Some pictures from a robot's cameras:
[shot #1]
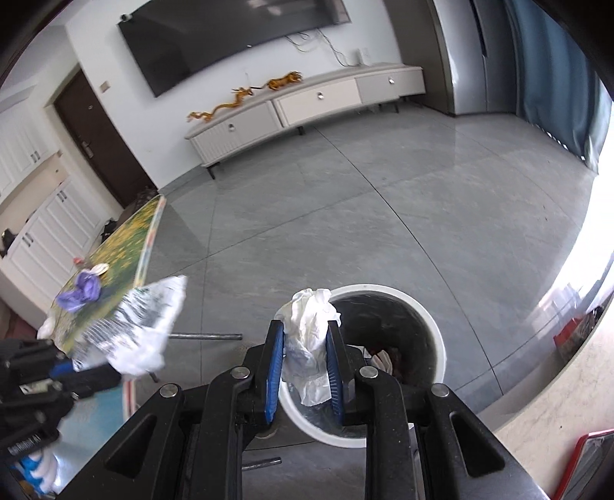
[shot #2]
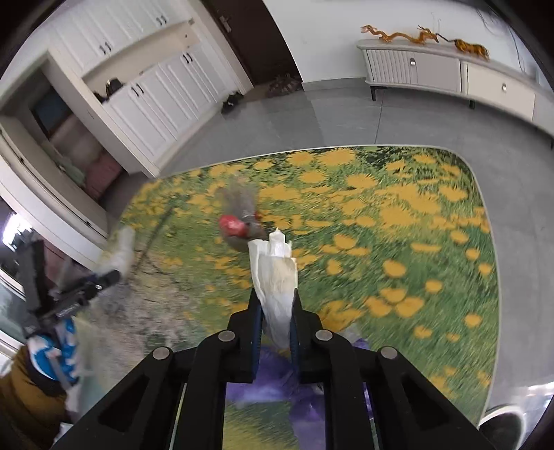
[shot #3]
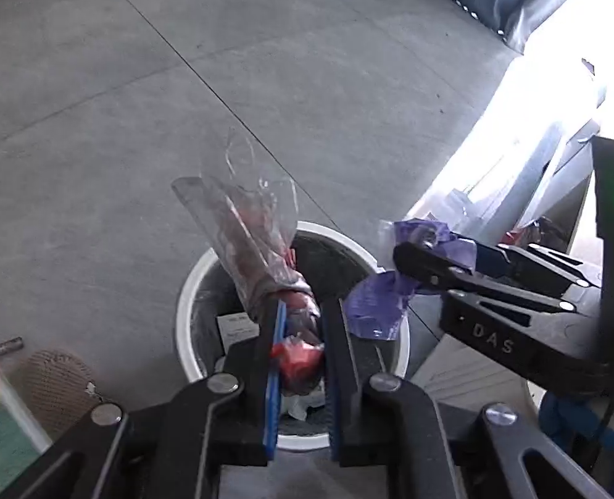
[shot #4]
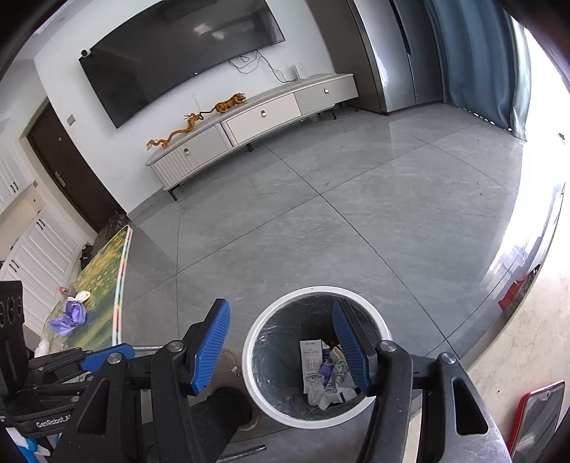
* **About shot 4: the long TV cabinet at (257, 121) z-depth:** 1446 millimetres
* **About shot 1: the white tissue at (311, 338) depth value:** 111 millimetres
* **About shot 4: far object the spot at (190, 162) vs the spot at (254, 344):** the spot at (190, 162)
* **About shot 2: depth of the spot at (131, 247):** 274 millimetres
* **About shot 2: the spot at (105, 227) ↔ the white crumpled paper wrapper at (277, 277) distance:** 2329 millimetres
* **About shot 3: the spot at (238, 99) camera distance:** 865 millimetres
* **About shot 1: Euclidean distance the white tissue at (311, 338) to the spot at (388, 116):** 1880 millimetres
